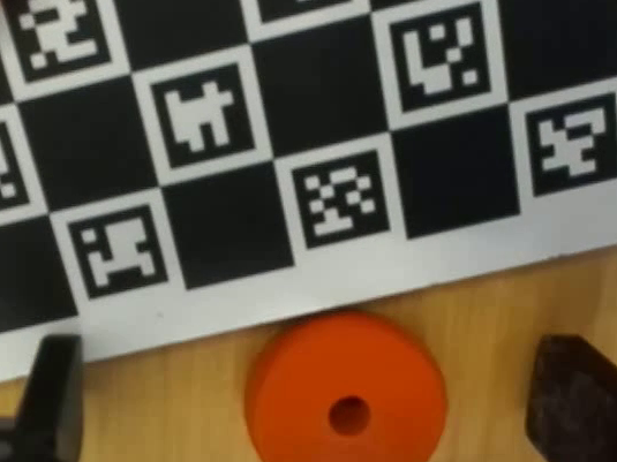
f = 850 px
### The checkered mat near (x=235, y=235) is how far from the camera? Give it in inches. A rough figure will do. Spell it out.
six inches

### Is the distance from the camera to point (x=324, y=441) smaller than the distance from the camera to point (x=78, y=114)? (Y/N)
N

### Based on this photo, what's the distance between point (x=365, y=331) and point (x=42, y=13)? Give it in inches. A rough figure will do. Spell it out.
three inches

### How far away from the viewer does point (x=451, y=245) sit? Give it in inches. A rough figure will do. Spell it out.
six inches

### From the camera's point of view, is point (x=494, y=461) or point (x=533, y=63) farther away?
point (x=494, y=461)

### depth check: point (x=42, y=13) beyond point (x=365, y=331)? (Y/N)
N

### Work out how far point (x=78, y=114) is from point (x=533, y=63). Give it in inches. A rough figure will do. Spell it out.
three inches

